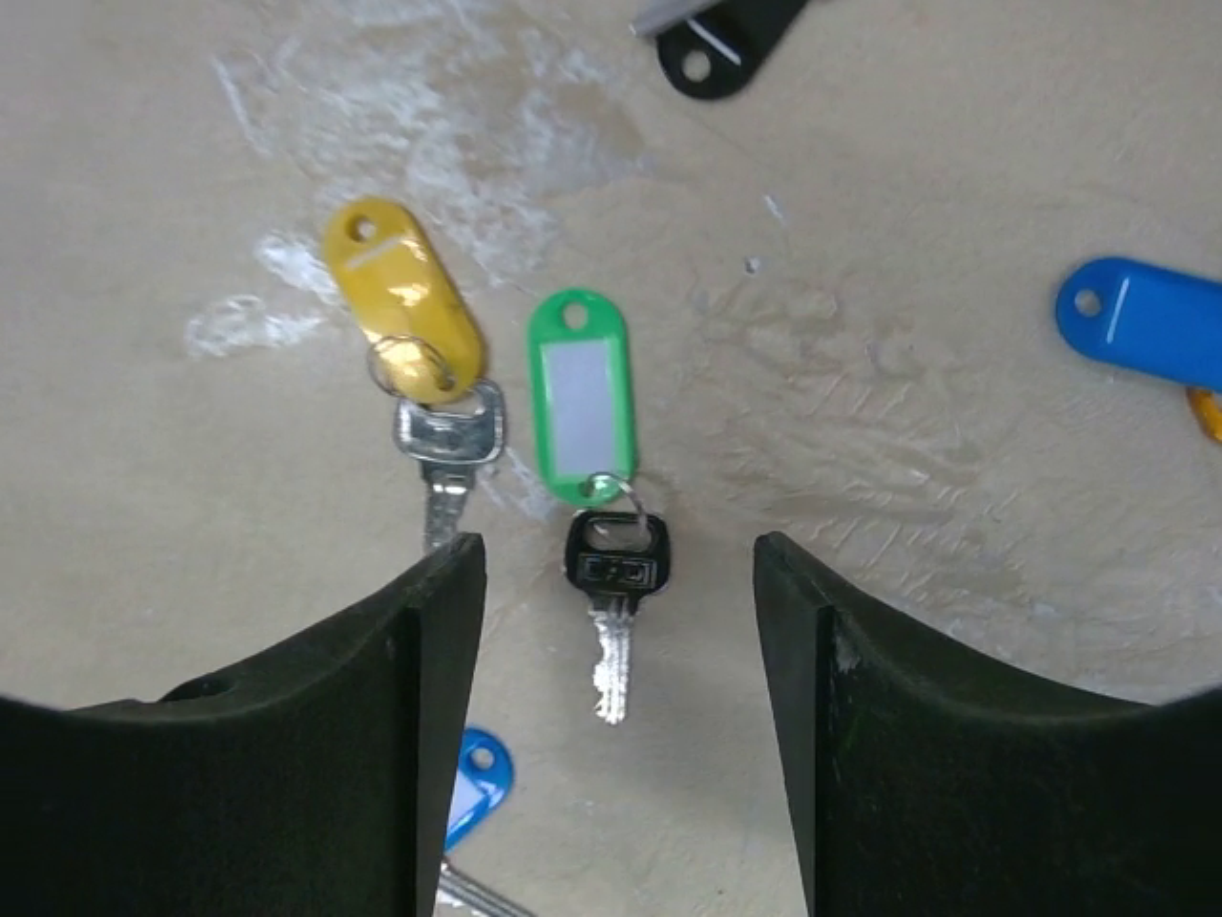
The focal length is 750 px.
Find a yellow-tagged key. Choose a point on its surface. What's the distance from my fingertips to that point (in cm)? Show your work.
Where the fingertips would meet: at (618, 548), depth ≈ 15.0 cm
Yellow-tagged key: at (409, 310), depth ≈ 16.6 cm
Ahead = object depth − fingertip depth = 16.6 − 15.0 = 1.6 cm
Right of the fingertips ≈ -4.6 cm
Down from the fingertips ≈ -5.1 cm
Distance = √(ahead² + right² + down²) = √(1.6² + (-4.6)² + (-5.1)²) = 7.1 cm
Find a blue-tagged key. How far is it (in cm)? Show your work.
Position in the image: (1138, 316)
Edges: (1132, 367), (1158, 268)
Size in pixels = √((1158 − 1132)² + (367 − 268)²) = 102 px
True size ≈ 2.1 cm
Distance = focal length × true size ÷ size in pixels = 750 × 2.1 ÷ 102 = 15.4 cm
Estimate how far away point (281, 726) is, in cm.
6.1
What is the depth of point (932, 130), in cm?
15.7
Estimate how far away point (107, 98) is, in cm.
17.0
